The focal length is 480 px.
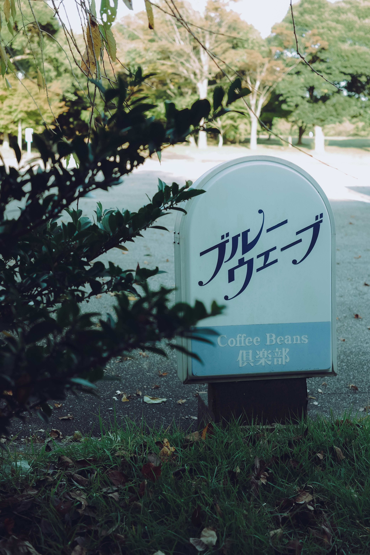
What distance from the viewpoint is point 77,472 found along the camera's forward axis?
221cm

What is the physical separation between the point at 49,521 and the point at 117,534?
0.27 metres

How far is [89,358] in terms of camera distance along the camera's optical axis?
110 centimetres

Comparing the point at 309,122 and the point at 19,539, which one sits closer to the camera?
the point at 19,539

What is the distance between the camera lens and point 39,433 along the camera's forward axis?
2.81 m

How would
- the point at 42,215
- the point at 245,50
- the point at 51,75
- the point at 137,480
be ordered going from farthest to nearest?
the point at 245,50, the point at 51,75, the point at 137,480, the point at 42,215

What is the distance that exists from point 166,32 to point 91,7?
32503 millimetres

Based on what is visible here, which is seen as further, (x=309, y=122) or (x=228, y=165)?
(x=309, y=122)

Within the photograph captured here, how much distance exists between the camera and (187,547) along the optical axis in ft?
5.82

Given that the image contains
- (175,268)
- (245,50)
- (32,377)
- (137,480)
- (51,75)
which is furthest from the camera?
(245,50)

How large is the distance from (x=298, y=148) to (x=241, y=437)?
1410 mm

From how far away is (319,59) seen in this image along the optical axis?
111 ft

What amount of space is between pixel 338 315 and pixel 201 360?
4368 millimetres

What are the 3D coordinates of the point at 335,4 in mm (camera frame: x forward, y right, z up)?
(33469, 10527, 19076)

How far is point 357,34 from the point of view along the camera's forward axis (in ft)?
107

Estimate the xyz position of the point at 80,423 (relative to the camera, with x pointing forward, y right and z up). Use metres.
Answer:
(2.97, -0.65, -0.91)

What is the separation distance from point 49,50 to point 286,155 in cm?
1534

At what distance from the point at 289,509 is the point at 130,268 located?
4.84 m

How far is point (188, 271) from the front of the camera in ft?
7.77

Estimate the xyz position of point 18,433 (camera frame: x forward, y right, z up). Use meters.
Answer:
(2.64, -0.92, -0.86)

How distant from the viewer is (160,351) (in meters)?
1.03

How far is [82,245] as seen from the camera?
177cm

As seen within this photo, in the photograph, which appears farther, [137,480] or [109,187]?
[137,480]
